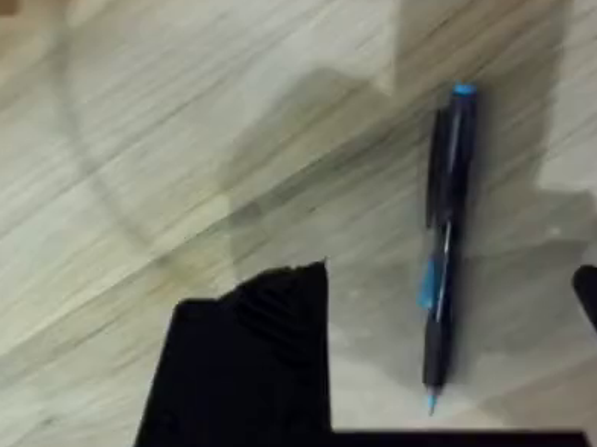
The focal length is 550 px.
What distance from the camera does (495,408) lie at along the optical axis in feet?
0.824

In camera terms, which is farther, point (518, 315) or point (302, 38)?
point (518, 315)

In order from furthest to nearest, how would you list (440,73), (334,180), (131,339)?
1. (131,339)
2. (334,180)
3. (440,73)

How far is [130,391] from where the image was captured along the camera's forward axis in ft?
0.915

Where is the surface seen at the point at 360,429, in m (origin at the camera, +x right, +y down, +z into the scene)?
(0.030, 0.100, 0.265)

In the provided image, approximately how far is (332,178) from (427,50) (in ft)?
0.196

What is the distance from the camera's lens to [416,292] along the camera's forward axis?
0.236 m

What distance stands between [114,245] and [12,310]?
0.221 ft

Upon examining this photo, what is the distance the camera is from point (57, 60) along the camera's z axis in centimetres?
22.4

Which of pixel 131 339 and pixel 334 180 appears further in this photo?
pixel 131 339

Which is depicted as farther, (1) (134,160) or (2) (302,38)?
(1) (134,160)

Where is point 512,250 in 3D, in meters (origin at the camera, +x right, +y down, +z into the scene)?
(0.088, 0.011, 0.223)

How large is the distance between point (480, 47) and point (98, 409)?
0.247 metres

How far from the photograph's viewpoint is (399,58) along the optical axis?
0.668 ft

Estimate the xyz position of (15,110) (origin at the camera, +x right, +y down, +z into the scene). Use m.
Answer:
(-0.115, -0.046, 0.234)

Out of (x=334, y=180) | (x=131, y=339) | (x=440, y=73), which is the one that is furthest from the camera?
(x=131, y=339)

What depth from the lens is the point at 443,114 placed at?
0.660 ft

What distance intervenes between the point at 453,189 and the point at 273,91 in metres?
0.078

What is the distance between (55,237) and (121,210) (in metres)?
0.035

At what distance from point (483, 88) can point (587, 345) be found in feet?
0.397

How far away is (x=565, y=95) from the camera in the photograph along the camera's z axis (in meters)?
0.199

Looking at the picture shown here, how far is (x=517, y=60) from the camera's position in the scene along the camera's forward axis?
0.197 metres

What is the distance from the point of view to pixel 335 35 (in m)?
0.204
